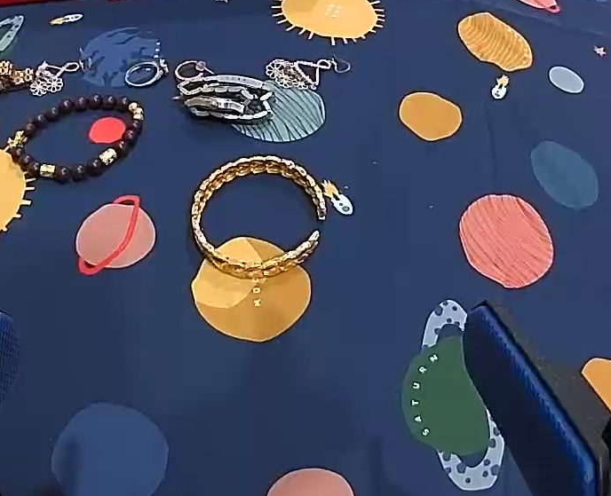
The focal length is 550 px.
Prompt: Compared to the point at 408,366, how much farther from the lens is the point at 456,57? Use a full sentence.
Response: The distance from the camera to the point at 456,57 exceeds that to the point at 408,366 by 102 mm.

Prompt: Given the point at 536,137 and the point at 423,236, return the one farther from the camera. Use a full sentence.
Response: Depth comparison of the point at 536,137 and the point at 423,236: the farther is the point at 536,137.

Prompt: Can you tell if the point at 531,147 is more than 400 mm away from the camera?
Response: Nope

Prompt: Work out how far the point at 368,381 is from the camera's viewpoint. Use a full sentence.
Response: From the lens, the point at 368,381 is about 201 mm away.

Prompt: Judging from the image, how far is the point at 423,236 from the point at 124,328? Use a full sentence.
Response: Measured point to point, the point at 423,236 and the point at 124,328 are 130 mm apart.

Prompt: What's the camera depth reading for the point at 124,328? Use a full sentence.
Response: In camera coordinates, the point at 124,328 has a depth of 205 mm.

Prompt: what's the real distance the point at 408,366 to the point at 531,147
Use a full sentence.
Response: The point at 408,366 and the point at 531,147 sit about 140 mm from each other.

